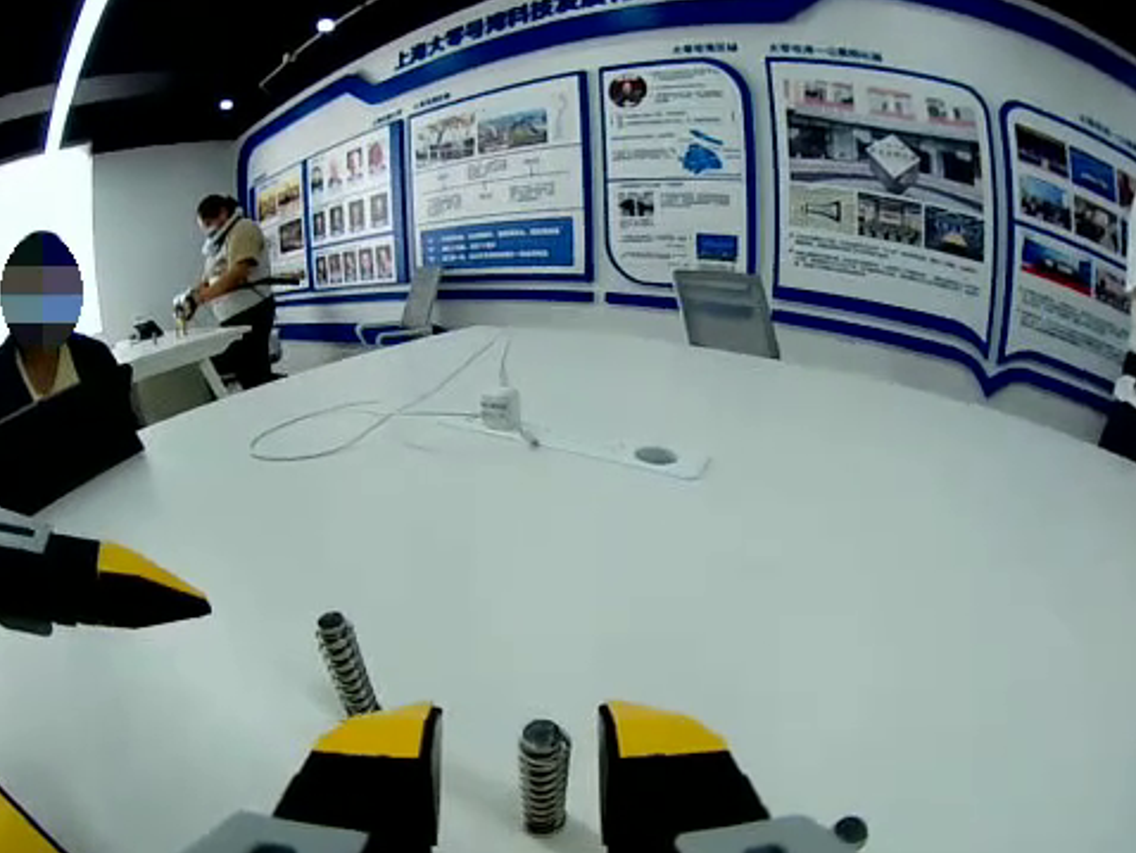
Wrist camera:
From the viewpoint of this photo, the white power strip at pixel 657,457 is 443 mm away.
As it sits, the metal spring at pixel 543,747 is 58 mm tall.
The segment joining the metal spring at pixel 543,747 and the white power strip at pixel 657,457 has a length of 353 mm.
